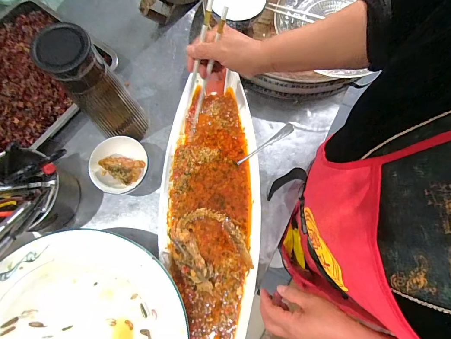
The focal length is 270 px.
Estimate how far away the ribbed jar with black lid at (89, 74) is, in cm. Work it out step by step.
Edges: (41, 29), (144, 135)
True size ≈ 28.2 cm
Apparent size = √((144 - 41)² + (135 - 29)²) = 148 px
Distance from the camera = focal length × true size / apparent size = 270 × 28.2 / 148 = 51.4 cm
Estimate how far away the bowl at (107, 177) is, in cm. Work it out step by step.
Edges: (87, 165), (148, 165)
True size ≈ 13.3 cm
Apparent size = 148 - 87 = 61 px
Distance from the camera = focal length × true size / apparent size = 270 × 13.3 / 61 = 58.9 cm
